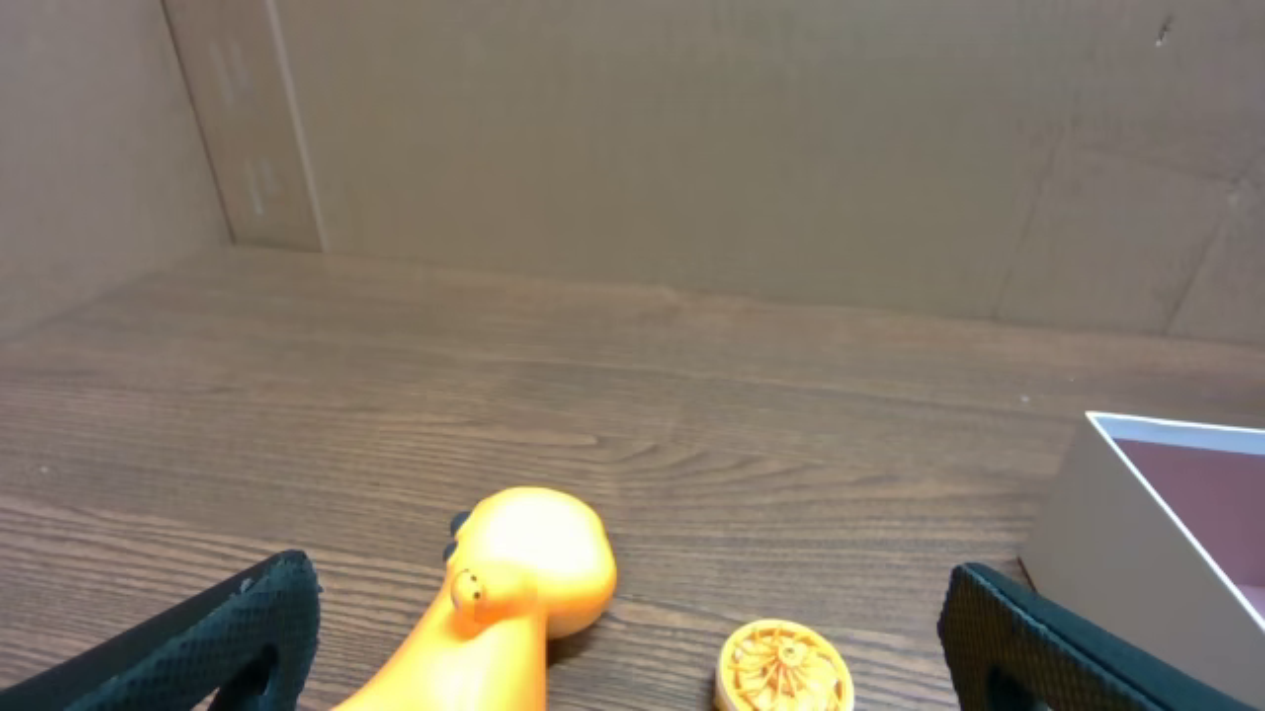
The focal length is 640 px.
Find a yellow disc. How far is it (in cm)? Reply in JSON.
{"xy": [779, 668], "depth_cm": 24.6}
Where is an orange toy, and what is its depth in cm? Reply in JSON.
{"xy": [528, 581], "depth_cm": 23.1}
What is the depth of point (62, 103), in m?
0.509
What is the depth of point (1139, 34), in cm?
46.4
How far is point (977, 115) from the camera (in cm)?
50.5
